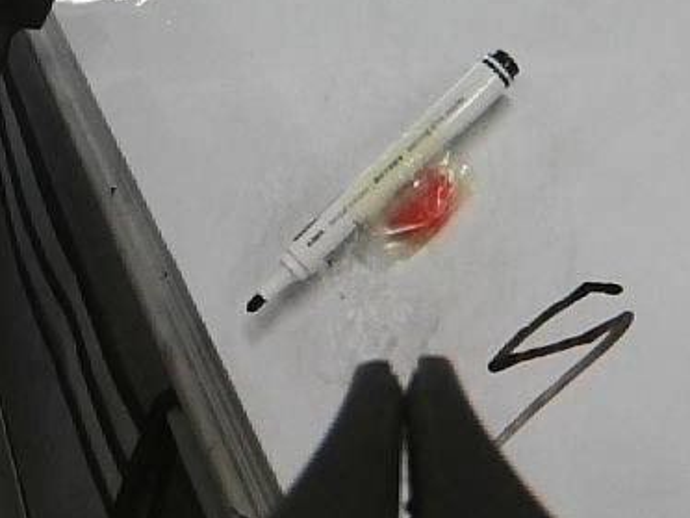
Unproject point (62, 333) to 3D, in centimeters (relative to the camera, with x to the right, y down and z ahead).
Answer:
(-18.8, 4.8, 63.0)

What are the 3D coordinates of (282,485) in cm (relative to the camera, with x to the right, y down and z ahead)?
(-2.1, 7.6, 31.8)

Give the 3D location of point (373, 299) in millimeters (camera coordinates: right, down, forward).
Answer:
(11, 15, 334)

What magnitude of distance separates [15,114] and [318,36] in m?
0.38

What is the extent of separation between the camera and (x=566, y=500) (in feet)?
0.92

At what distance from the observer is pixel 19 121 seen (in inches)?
28.04

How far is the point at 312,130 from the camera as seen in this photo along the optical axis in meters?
0.39

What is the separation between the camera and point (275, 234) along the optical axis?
1.225 feet

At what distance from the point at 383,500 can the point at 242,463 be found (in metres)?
0.25

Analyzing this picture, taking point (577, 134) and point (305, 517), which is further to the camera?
point (577, 134)

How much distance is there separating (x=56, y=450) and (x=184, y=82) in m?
0.35

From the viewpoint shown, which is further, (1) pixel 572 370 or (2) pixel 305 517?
(1) pixel 572 370

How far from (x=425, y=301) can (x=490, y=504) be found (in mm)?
247

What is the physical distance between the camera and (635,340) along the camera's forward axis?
289 millimetres

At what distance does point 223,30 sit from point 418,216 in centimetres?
17.5

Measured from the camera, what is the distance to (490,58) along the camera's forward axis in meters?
0.35

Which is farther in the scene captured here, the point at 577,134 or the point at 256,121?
the point at 256,121

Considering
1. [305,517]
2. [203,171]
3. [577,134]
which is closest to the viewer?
[305,517]

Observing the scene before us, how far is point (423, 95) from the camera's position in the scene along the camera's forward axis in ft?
1.23

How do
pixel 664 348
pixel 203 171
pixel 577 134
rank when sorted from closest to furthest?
pixel 664 348
pixel 577 134
pixel 203 171

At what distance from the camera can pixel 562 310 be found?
0.997ft

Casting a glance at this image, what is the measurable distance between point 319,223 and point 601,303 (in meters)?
0.11

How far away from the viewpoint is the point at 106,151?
17.66 inches
